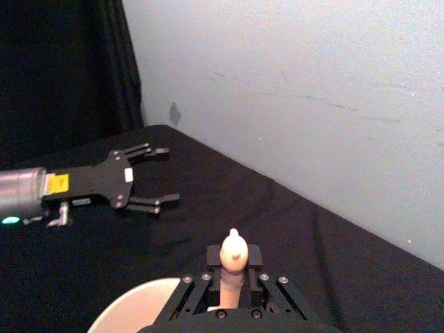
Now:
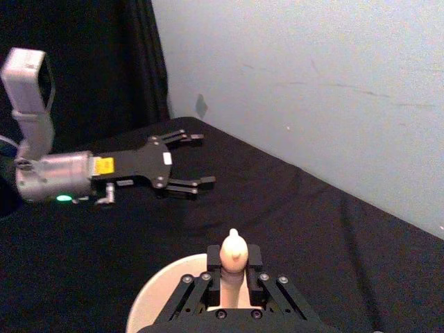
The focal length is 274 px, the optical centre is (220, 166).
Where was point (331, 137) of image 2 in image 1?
[302, 148]
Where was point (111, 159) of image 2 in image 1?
[66, 176]
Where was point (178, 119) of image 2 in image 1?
[151, 127]
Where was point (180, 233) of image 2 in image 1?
[145, 251]
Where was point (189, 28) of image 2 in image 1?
[160, 34]
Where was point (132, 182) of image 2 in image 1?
[89, 201]
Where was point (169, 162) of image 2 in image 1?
[130, 179]
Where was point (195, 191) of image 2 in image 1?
[157, 210]
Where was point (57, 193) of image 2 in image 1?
[3, 214]
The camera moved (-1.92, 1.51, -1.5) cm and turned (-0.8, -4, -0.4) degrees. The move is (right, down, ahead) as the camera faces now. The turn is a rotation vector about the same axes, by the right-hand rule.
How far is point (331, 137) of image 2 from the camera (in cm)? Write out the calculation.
Match in image 1: (302, 148)
Lens distortion: small
With the camera's turn undone = (302, 148) rotated by (0.8, 4, 0.4) degrees = (324, 144)
Shift in x = 324 - 331 = -7 px, too small to triangulate
Depth: about 46.9 cm
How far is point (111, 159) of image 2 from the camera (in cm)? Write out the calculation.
Match in image 1: (66, 176)
Lens distortion: small
With the camera's turn undone = (66, 176) rotated by (0.8, 4, 0.4) degrees = (90, 171)
Shift in x = 90 - 111 = -21 px
Pixels from centre = 90 - 220 = -130 px
Depth = (focal length * move right - pixels from centre * move ahead) / shift = (274 * (-1.92) - (-130) * (-1.5)) / (-21) = (-526.08 - 195) / (-21) = -721.08 / (-21) = 34.3 cm
